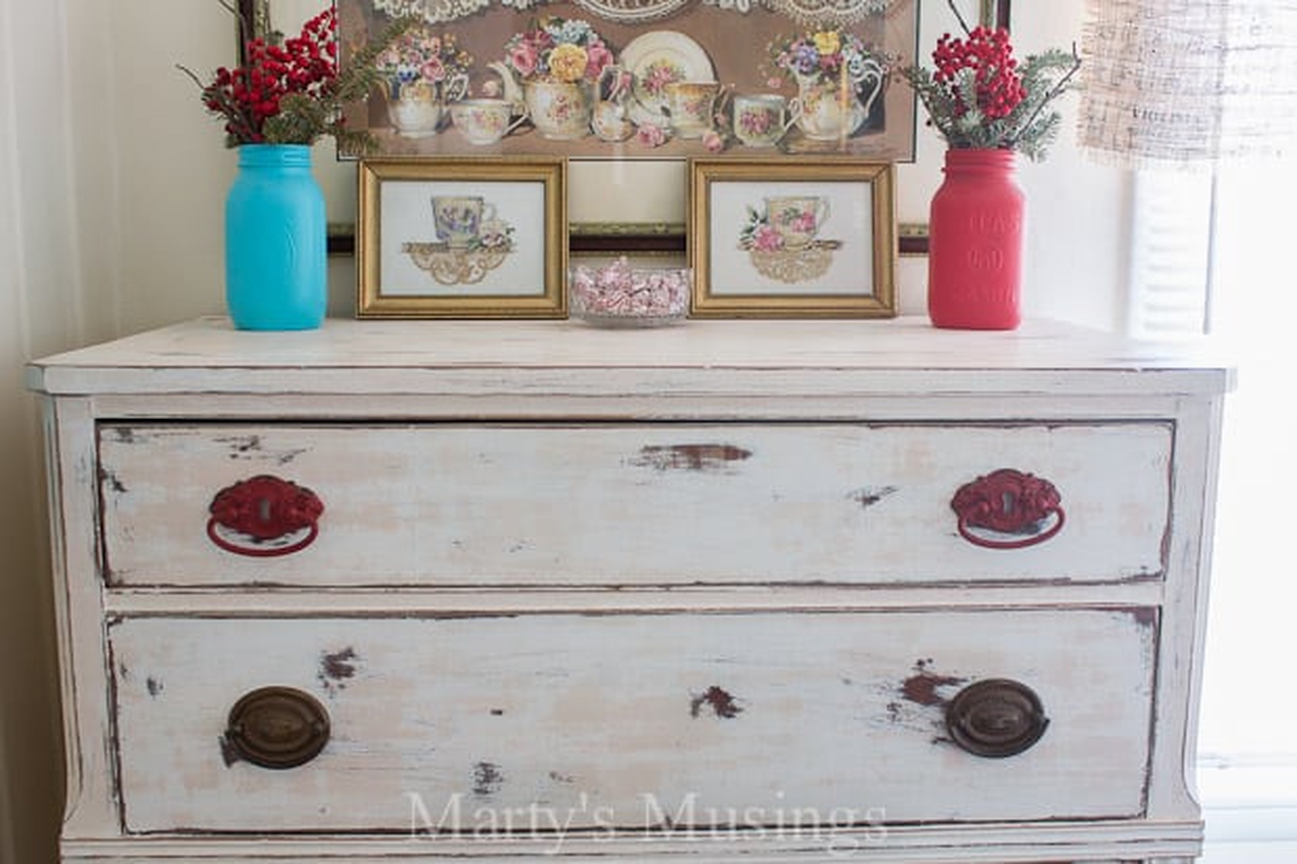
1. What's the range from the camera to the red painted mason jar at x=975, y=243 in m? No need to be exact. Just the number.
1.9
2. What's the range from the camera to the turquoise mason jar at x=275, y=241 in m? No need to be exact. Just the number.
1.8
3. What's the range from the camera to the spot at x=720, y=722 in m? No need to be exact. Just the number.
1.6
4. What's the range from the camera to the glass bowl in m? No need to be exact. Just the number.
1.8
